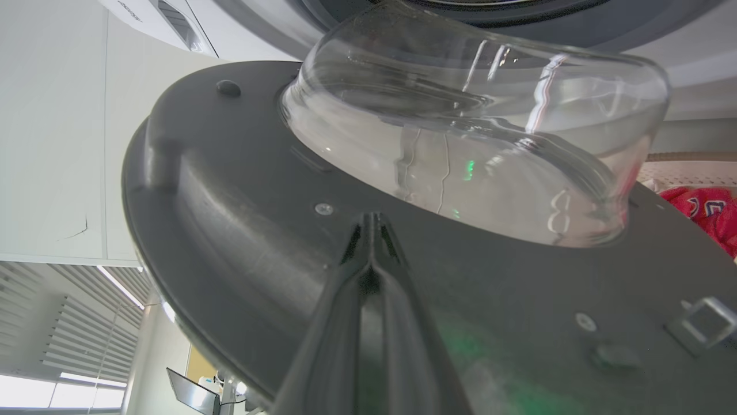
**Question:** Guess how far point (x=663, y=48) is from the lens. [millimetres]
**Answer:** 253 mm.

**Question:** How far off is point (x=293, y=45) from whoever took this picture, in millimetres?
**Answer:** 368 mm.

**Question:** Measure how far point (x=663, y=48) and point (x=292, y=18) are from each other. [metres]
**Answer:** 0.379 m.

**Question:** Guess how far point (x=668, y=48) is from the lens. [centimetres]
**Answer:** 24.8 cm.

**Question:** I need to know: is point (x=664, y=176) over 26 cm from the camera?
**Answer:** Yes.

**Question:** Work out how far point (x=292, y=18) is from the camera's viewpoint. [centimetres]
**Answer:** 31.4 cm.

